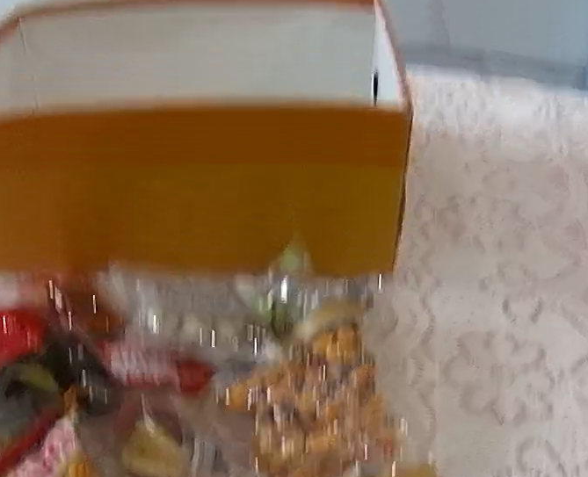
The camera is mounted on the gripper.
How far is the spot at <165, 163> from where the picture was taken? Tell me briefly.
The estimated depth of the spot at <165, 163> from the camera is 34.5 centimeters.
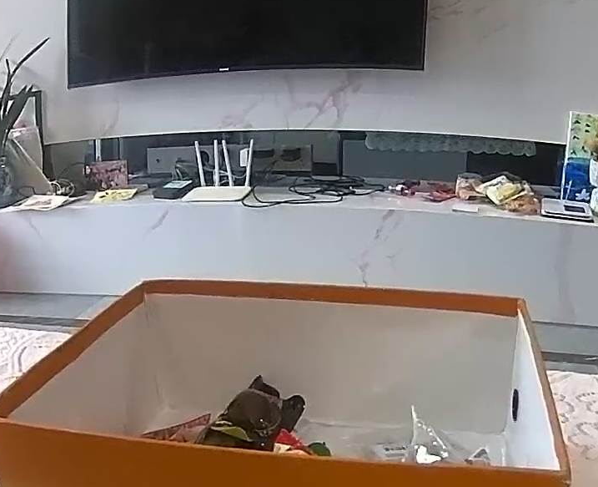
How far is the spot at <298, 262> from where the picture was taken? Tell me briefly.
The estimated depth of the spot at <298, 262> from the camera is 181.9 centimeters.
